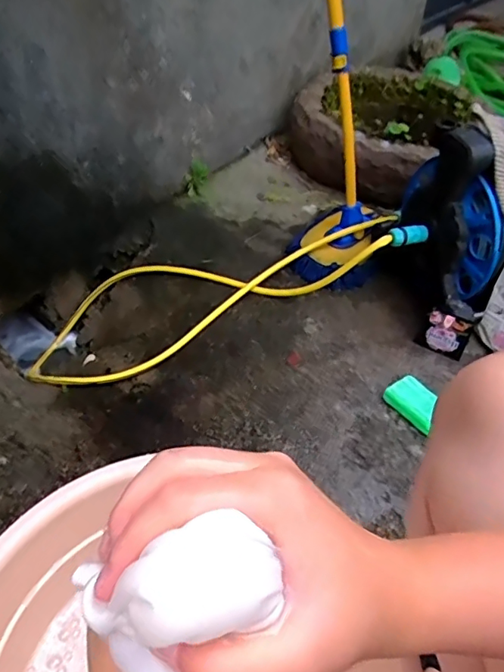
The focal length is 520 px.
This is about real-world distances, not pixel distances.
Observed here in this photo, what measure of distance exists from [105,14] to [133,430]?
0.702 m

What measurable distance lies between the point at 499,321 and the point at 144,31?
32.50 inches

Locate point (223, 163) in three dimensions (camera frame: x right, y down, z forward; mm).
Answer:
(-71, -433, 1315)

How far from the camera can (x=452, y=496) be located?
1.184 feet

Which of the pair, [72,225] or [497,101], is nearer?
[72,225]

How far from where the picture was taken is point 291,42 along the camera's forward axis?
1358 mm

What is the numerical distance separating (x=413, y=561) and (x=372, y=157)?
1.088 meters

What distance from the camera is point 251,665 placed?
0.174 m

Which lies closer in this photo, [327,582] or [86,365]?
[327,582]

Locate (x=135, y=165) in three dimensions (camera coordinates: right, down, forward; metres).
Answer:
(-0.242, -0.356, 1.090)

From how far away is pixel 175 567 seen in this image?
0.171 meters

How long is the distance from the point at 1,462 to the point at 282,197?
814mm

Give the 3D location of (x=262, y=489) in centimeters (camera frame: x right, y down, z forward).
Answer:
(0.4, 5.8, 19.8)

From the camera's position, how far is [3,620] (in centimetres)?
51.9

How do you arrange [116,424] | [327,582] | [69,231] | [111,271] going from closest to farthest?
[327,582]
[116,424]
[69,231]
[111,271]

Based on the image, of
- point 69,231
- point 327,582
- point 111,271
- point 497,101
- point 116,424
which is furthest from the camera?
point 497,101

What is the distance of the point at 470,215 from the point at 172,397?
58.6 cm

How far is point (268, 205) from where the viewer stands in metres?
1.227

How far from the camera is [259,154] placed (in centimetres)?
136.4

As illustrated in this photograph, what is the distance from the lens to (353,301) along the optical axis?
3.378 feet

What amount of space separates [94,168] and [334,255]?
503mm

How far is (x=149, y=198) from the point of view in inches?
45.45

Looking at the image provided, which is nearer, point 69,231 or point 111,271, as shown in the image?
point 69,231
